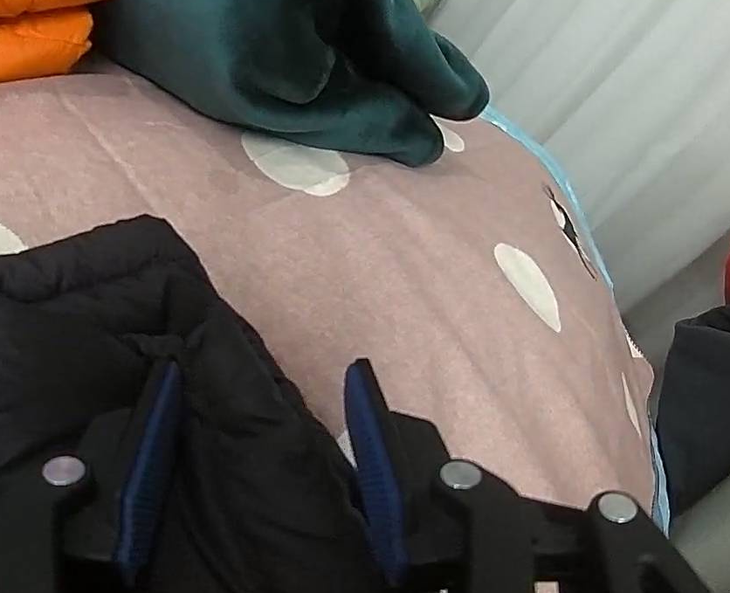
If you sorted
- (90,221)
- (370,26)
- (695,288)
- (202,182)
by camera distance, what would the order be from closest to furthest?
(90,221)
(202,182)
(370,26)
(695,288)

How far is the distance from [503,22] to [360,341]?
2.858 ft

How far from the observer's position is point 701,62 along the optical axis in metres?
0.717

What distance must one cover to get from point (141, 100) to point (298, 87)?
90 mm

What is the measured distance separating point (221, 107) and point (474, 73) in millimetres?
192

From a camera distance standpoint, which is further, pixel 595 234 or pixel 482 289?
pixel 595 234

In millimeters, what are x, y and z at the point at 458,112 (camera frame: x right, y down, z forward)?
(71, -129, 368)

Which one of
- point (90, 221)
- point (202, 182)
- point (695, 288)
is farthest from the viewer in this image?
point (695, 288)

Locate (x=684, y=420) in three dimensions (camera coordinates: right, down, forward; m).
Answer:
(0.359, 0.143, 0.510)

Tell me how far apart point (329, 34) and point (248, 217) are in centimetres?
11.2

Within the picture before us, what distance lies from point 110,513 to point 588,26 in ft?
3.256

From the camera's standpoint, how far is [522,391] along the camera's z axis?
0.921 ft

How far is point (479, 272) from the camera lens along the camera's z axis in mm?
318

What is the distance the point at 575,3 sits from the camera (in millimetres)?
800

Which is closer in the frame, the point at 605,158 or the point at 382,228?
the point at 382,228

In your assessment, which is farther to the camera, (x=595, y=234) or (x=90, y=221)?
(x=595, y=234)

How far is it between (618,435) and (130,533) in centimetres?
34.4

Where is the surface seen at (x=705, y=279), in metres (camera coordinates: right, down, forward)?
(0.632, -0.010, 0.843)

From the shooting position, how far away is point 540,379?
29.6 centimetres

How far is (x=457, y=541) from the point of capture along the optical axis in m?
0.073

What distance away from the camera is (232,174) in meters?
0.258

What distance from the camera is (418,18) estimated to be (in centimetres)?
30.1

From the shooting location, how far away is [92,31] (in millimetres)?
271
